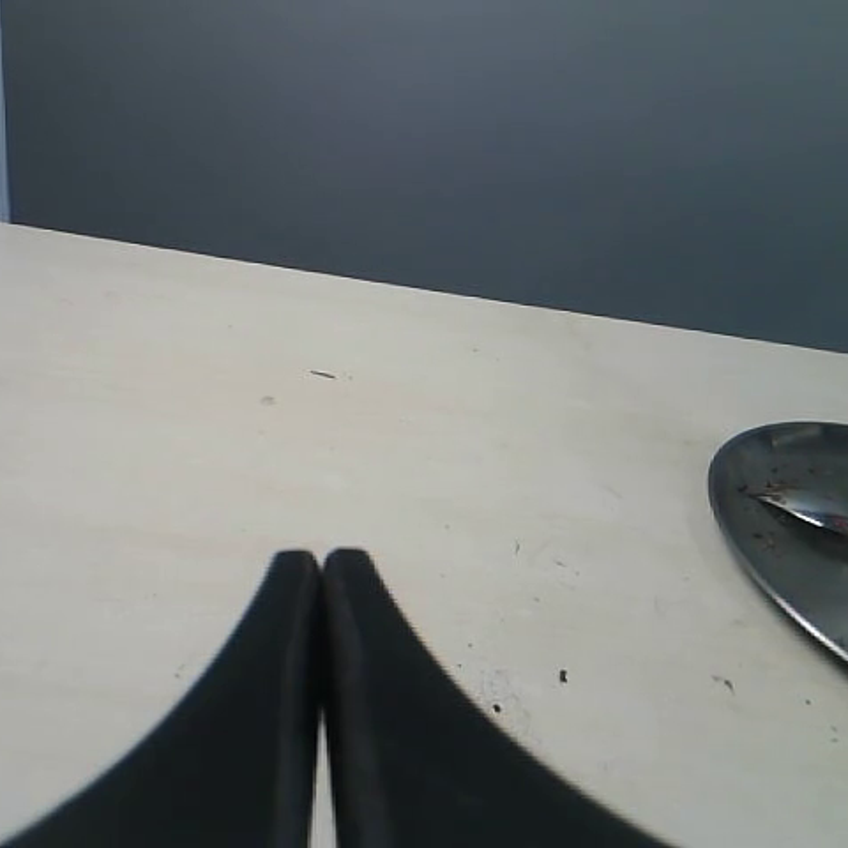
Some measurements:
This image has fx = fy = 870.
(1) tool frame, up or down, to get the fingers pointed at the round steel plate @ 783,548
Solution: down
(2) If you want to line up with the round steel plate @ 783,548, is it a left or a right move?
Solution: right
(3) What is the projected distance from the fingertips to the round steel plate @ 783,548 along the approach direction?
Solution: approximately 30.8 centimetres
